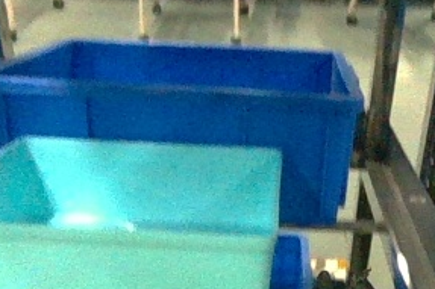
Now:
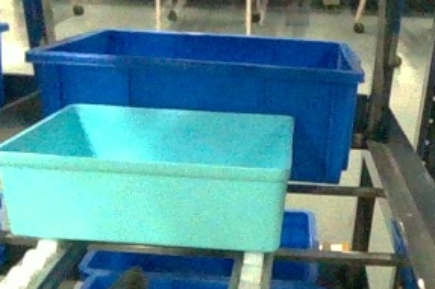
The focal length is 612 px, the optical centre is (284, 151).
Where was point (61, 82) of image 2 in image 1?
[8, 112]
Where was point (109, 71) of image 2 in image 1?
[63, 100]
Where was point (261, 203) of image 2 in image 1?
[243, 276]
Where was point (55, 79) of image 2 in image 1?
[0, 108]
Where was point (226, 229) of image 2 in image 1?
out of view
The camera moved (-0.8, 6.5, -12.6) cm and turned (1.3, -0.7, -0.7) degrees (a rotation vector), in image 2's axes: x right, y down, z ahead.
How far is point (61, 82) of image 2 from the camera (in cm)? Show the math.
Match in image 1: (8, 112)
Lens distortion: small
Corrected for the turn = (8, 112) rotated by (-1.3, 0.7, 0.7) degrees = (18, 123)
Shift in x = 18 - 61 = -43 px
Pixels from centre = 18 - 284 = -266 px
Depth = (focal length * move right - pixels from centre * move ahead) / shift = (612 * (-0.8) - (-266) * (-12.6)) / (-43) = (-489.6 - 3351.6) / (-43) = -3841.2 / (-43) = 89.3 cm
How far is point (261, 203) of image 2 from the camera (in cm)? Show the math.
Match in image 1: (243, 276)
Lens distortion: small
Corrected for the turn = (243, 276) rotated by (-1.3, 0.7, 0.7) degrees = (249, 290)
Shift in y = 290 - 203 = 87 px
Pixels from centre = 290 - 151 = 139 px
Depth = (focal length * move down - pixels from centre * move ahead) / shift = (612 * 6.5 - 139 * (-12.6)) / 87 = (3978 - (-1751.4)) / 87 = 5729.4 / 87 = 65.9 cm
